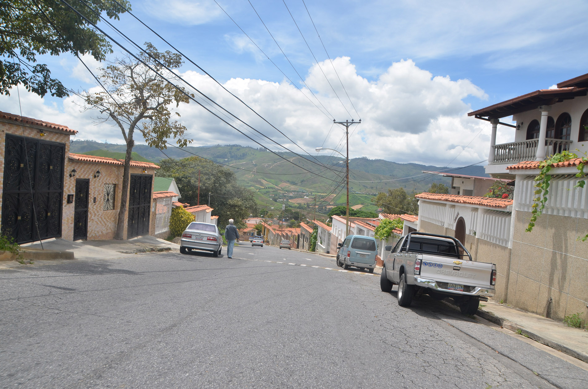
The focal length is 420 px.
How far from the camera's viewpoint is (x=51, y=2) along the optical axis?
39.4ft

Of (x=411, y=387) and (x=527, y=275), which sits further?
(x=527, y=275)

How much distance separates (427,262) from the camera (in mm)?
8922

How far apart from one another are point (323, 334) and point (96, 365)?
10.4 ft

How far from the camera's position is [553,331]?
775cm

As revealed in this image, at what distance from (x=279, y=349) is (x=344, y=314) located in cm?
288

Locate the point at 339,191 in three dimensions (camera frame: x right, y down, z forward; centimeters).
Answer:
(571, -37, 5288)

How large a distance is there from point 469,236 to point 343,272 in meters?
6.44

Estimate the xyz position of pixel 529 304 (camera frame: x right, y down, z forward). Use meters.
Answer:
(5.67, 2.65, 10.06)

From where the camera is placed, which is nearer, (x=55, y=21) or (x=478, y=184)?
(x=55, y=21)

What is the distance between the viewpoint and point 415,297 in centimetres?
1161

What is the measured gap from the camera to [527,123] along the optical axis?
20.0m

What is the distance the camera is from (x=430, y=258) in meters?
8.95

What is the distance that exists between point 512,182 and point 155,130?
52.1ft

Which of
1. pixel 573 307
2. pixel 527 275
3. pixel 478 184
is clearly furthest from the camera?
pixel 478 184

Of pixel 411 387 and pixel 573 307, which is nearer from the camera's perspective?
pixel 411 387

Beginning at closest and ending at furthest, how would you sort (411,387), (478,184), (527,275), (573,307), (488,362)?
1. (411,387)
2. (488,362)
3. (573,307)
4. (527,275)
5. (478,184)

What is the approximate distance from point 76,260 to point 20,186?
3.17 meters

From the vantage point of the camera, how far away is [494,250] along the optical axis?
499 inches

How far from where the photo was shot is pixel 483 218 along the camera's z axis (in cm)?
1394

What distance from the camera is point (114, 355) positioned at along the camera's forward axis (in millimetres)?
4582

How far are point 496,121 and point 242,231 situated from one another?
61.0m

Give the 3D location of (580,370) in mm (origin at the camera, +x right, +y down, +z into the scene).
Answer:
(3914, 2407, 5707)
